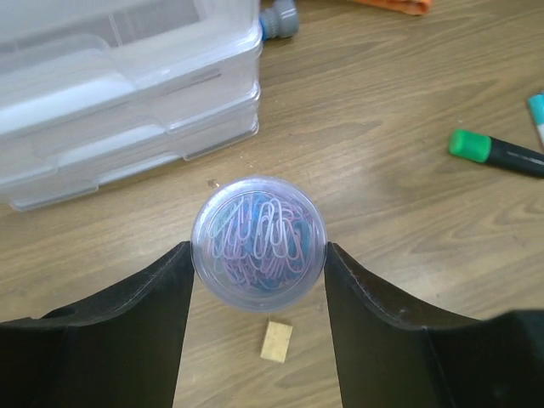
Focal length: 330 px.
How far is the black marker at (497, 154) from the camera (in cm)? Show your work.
Actual size ≈ 2.5 cm
Opposite edges: (494, 166), (501, 140)
Size in the image = √((501 − 494)² + (166 − 140)²) = 27 px
Depth = focal length × actual size / size in the image = 330 × 2.5 / 27 = 30.6 cm
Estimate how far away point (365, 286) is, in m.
0.094
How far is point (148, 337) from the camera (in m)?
0.088
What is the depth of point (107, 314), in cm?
7.2
